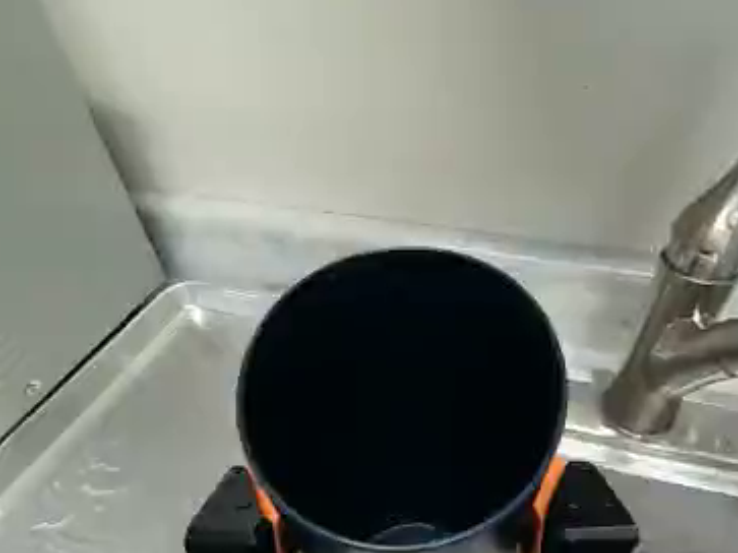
Of the silver tray located at (39, 511) and the spot at pixel (181, 35), the one sitting further away is the spot at pixel (181, 35).
The depth of the spot at pixel (27, 330) is 0.40 m.
The camera is separated from the spot at pixel (678, 397) by 0.31 m.
